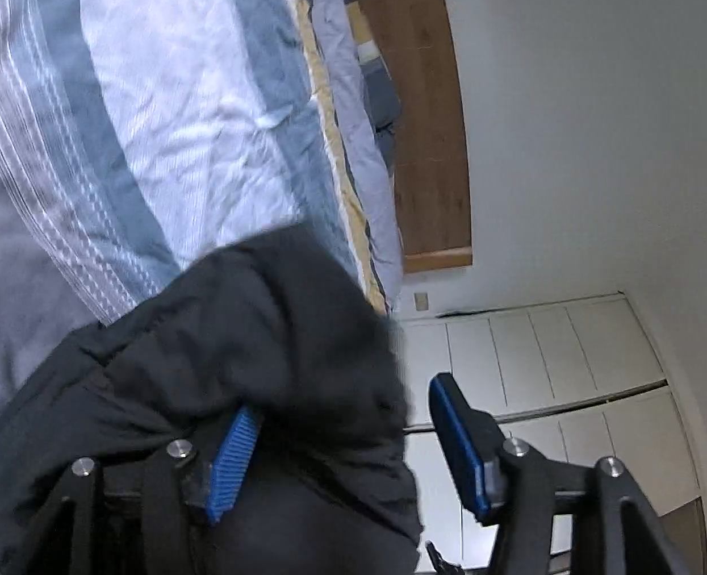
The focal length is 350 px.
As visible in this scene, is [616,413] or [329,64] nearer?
[329,64]

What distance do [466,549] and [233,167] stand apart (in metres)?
1.676

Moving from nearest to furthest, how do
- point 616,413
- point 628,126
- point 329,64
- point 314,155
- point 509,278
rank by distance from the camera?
point 314,155 < point 329,64 < point 628,126 < point 616,413 < point 509,278

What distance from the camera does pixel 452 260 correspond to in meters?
1.798

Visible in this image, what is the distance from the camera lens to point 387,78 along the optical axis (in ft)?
3.787

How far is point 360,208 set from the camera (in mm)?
1180

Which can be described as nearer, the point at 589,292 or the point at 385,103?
the point at 385,103

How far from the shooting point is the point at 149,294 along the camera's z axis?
23.6 cm

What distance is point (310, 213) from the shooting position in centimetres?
66.6

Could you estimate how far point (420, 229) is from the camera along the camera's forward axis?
1691 millimetres

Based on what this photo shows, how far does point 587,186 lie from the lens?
1450 mm

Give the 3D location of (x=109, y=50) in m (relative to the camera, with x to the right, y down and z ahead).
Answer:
(-0.186, -0.181, 0.171)

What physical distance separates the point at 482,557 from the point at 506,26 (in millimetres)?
2245

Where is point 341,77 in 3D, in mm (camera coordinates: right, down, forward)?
(-36, -648, 944)

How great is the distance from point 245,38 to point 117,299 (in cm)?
42.3

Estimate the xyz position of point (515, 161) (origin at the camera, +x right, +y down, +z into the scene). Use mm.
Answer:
(754, -586, 1427)

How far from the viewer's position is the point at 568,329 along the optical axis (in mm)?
1869

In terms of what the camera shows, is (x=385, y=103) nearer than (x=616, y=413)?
Yes

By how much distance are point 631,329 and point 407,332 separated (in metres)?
1.525

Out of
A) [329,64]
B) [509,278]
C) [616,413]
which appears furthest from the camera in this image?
[509,278]

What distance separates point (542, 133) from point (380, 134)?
75.2 centimetres

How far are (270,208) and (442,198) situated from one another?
1255 millimetres

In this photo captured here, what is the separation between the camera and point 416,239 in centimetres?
173.2
